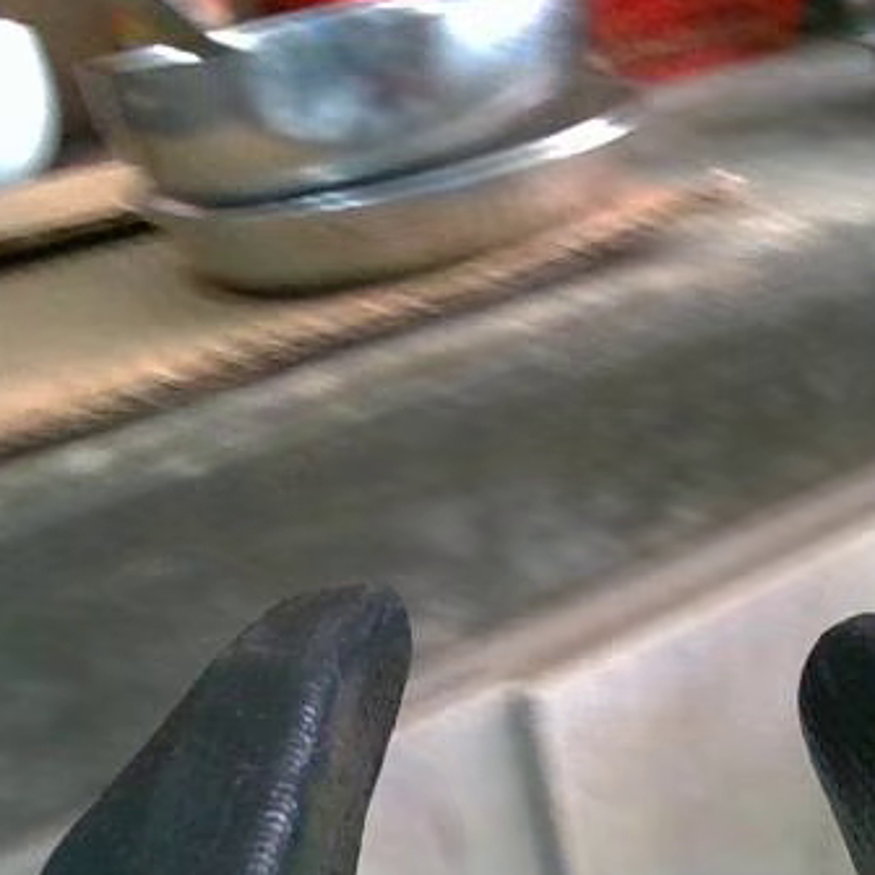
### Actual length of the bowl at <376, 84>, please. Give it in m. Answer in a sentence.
The maximum extent of the bowl at <376, 84> is roughly 0.139 metres.

